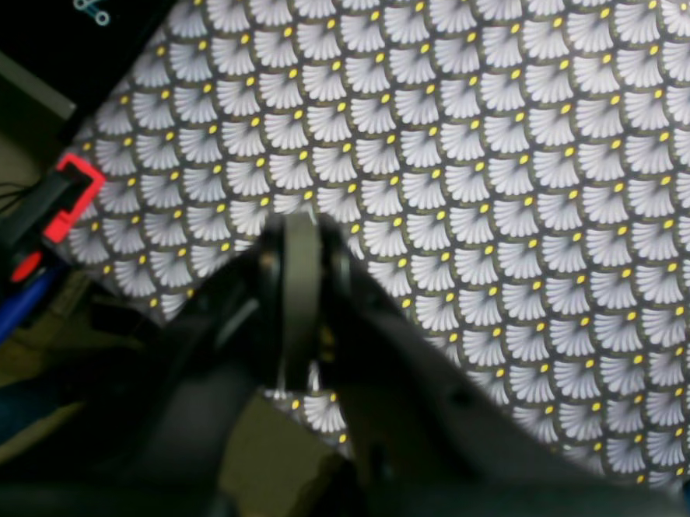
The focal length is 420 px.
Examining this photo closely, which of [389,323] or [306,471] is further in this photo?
[306,471]

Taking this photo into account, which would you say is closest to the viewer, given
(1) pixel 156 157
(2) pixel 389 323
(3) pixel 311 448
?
(2) pixel 389 323

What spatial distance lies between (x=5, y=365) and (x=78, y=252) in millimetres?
1035

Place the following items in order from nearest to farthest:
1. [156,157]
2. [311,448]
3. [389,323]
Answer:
1. [389,323]
2. [156,157]
3. [311,448]

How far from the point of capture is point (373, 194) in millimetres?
284

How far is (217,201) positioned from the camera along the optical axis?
276 millimetres

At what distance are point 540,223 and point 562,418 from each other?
13.0 cm

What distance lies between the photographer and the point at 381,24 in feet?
0.921

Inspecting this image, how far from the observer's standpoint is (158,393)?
6.0 cm

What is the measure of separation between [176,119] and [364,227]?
0.479 ft

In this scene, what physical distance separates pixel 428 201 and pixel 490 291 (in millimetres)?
72

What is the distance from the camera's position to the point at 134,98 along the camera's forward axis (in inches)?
10.63

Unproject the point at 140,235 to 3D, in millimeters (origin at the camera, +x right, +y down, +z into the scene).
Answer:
(-140, -16, 273)

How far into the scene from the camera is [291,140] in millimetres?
279

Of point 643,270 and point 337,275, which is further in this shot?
point 643,270

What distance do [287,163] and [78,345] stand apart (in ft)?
3.272

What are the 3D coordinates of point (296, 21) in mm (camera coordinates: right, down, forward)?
(-33, -157, 277)

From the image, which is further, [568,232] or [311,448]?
[311,448]

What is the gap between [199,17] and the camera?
0.272m

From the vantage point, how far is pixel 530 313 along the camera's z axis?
0.965 ft

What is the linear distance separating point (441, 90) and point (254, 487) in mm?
1099

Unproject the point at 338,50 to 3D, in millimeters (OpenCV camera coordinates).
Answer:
(-5, -136, 279)

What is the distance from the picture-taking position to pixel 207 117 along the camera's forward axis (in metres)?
0.275
